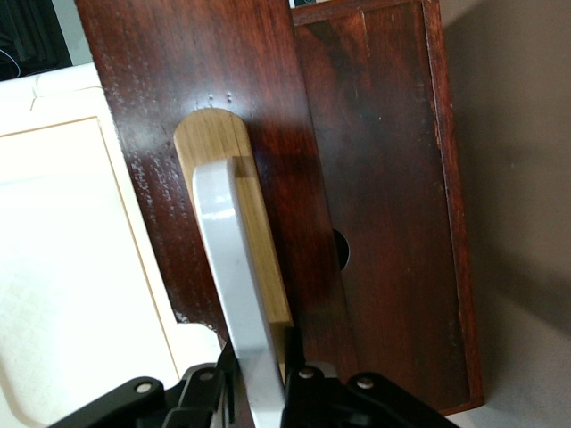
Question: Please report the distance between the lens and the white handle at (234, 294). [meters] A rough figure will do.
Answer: ~0.12m

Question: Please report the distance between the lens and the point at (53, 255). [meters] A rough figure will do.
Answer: ~0.26m

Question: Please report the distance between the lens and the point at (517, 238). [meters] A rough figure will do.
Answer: ~0.21m

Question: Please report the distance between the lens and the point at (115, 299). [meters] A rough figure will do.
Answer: ~0.27m

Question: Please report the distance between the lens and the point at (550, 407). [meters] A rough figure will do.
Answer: ~0.21m

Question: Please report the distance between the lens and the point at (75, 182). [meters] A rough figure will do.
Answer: ~0.25m

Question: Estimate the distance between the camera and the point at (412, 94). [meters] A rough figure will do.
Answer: ~0.24m

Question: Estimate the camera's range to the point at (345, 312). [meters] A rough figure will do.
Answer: ~0.16m

